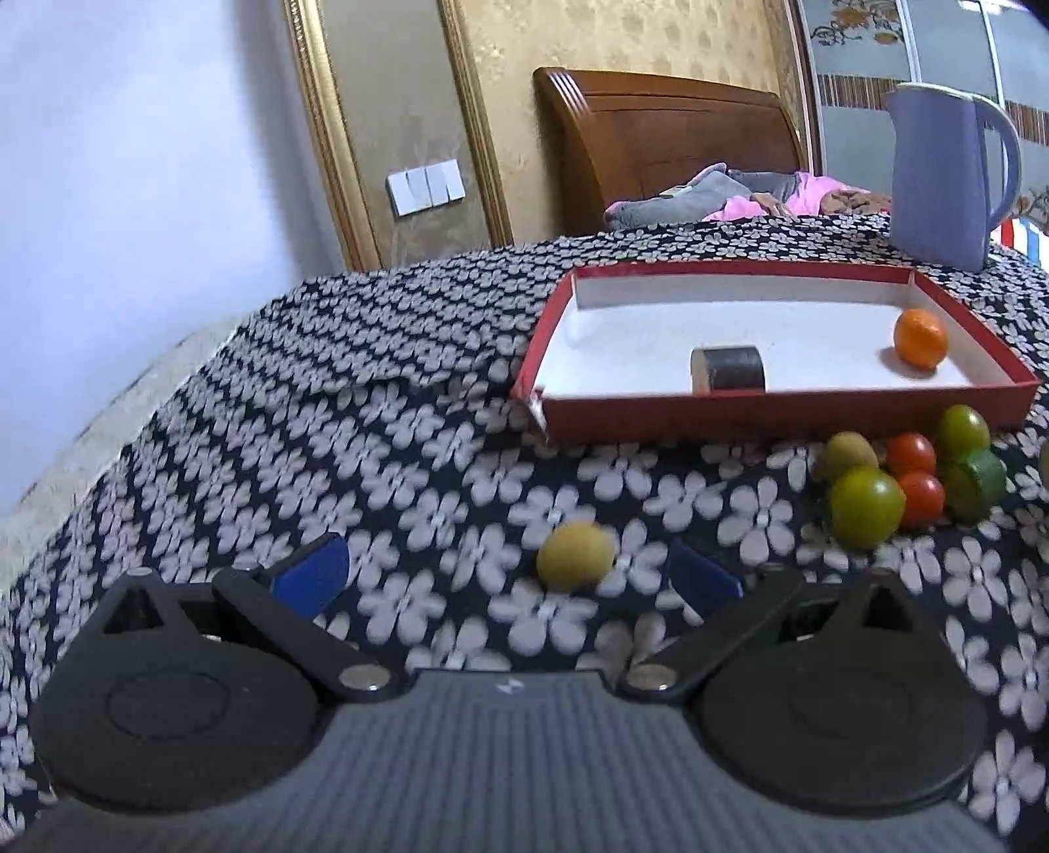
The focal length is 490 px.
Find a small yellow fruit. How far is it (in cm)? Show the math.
Pixel: (575, 555)
Endpoints: (539, 548), (614, 566)
Size in pixels = sqrt((614 - 539)**2 + (566 - 548)**2) = 77 px
Physical size ~ 3.0 cm
Depth = focal length * physical size / size in pixels = 490 * 3.0 / 77 = 19.1 cm
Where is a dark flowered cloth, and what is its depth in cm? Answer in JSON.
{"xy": [394, 460], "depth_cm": 27.6}
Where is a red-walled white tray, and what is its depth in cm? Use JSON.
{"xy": [774, 420], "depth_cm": 20.9}
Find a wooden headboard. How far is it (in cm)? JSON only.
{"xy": [663, 145], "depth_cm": 131.3}
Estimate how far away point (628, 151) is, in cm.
121.9
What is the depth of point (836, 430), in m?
0.204
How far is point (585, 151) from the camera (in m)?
1.106
